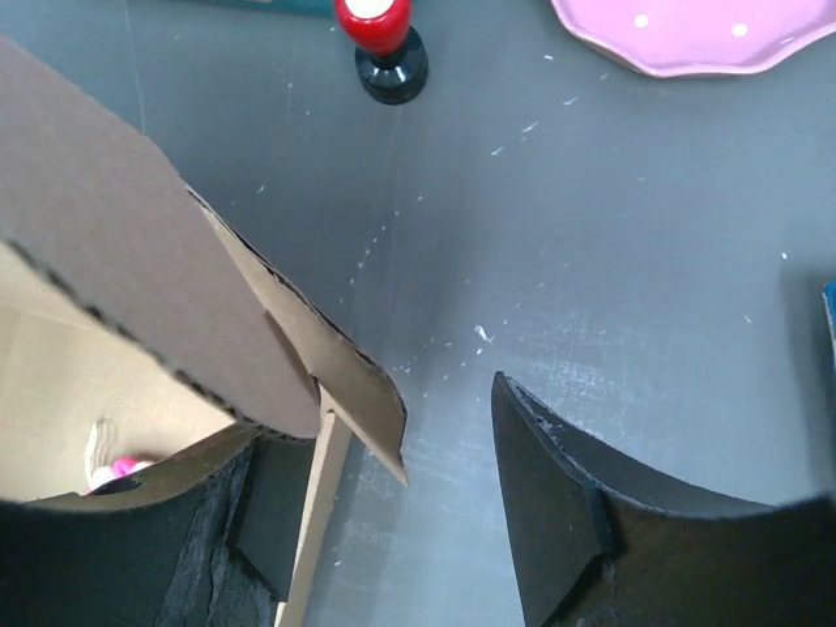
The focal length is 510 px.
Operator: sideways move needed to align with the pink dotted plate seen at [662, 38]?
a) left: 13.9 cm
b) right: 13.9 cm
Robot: b) right: 13.9 cm
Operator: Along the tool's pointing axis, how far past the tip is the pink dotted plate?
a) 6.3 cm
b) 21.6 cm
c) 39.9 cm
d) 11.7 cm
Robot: b) 21.6 cm
